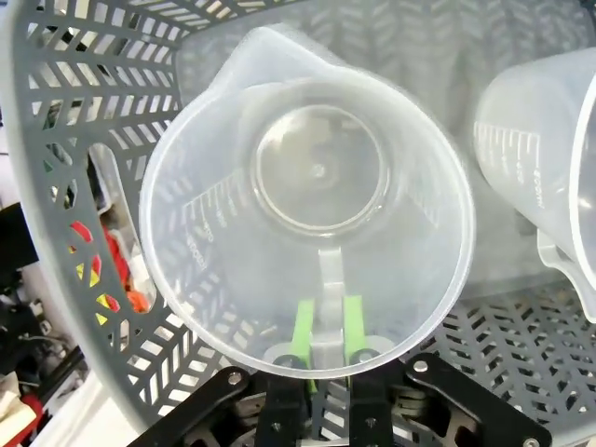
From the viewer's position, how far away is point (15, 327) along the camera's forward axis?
1.43 metres

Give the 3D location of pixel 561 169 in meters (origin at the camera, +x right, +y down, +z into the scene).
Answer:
(0.077, -0.018, 0.077)

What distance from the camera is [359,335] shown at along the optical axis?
0.11 metres

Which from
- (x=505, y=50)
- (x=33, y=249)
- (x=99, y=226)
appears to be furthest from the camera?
(x=33, y=249)

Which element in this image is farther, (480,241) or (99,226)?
(480,241)

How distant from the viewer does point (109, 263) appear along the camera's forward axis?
0.14m

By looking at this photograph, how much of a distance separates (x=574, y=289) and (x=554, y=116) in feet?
0.59

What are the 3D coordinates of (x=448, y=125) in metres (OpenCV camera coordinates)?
(0.085, -0.060, 0.177)

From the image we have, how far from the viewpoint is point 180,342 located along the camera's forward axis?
0.583 feet

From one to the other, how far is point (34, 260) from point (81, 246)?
1.16 meters

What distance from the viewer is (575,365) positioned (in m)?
0.13

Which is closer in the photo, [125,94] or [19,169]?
[19,169]

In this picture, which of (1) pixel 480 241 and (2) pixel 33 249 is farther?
(2) pixel 33 249

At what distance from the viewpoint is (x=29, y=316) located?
1.59 metres

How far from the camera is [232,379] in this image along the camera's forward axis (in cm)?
10.1

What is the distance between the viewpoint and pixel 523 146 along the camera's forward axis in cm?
10.6

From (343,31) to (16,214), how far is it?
119.1cm

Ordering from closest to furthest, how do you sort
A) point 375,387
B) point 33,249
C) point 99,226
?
point 375,387 → point 99,226 → point 33,249

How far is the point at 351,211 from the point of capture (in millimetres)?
184

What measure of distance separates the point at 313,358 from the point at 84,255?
10.0 cm

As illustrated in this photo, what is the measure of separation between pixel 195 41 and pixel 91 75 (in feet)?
0.27

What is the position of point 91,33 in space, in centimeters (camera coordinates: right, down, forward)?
(-9.2, -8.6, 11.0)

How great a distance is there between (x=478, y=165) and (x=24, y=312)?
2.36 m
